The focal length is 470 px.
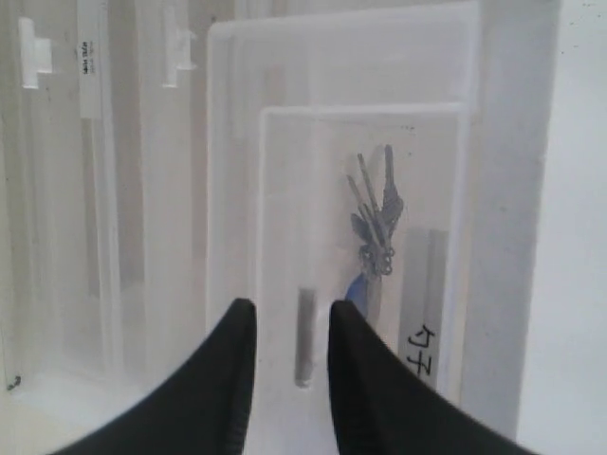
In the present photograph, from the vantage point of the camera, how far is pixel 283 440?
213 mm

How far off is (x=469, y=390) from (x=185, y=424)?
0.110 meters

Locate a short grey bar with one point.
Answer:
[303, 336]

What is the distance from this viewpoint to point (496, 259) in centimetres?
13.8

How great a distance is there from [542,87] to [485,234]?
1.71 inches

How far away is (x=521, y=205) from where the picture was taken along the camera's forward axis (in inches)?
5.24

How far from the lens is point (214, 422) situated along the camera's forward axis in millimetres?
66

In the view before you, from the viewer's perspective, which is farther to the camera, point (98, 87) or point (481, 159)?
point (98, 87)

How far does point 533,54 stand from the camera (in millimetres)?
127

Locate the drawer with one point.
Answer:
(285, 171)

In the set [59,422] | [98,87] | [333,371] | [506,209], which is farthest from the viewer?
[59,422]

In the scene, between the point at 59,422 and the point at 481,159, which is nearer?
the point at 481,159

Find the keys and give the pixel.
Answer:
(376, 220)

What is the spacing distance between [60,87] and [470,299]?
0.197 metres

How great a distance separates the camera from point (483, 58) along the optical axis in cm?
13.4

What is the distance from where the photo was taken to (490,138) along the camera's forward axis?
0.134 m

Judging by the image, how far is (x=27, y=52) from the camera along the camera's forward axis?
0.700ft

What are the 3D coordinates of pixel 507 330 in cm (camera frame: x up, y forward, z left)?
(-3.6, 13.9, -6.1)

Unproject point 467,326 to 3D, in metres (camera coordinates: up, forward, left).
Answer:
(-0.037, 0.145, -0.051)

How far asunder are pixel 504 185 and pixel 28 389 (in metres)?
0.260
